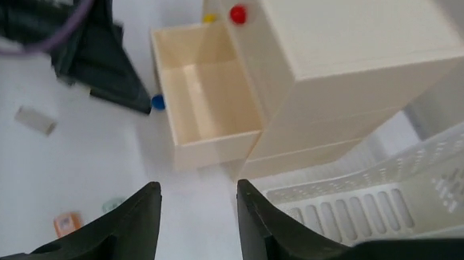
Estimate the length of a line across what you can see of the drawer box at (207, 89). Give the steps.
Physical size ≈ 16.0 cm
Endpoints: (196, 25), (221, 162)
Size in the image = √((221 - 196)² + (162 - 25)²) = 139 px
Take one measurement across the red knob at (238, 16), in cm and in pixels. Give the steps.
Physical size ≈ 1.8 cm
Endpoints: (238, 5), (238, 25)
Size in the image = 25 - 5 = 20 px
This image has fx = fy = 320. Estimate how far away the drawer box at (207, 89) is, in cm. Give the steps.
Distance = focal length × physical size / size in the image = 320 × 16.0 / 139 = 36.8 cm
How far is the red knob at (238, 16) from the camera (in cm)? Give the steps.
Distance = focal length × physical size / size in the image = 320 × 1.8 / 20 = 28.8 cm
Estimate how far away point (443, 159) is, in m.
0.380
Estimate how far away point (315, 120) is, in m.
0.313
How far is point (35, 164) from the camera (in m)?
0.423
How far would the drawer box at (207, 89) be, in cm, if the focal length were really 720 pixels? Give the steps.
Distance = focal length × physical size / size in the image = 720 × 16.0 / 139 = 82.9 cm
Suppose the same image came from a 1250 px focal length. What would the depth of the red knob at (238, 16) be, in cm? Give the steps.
Distance = focal length × physical size / size in the image = 1250 × 1.8 / 20 = 112.5 cm
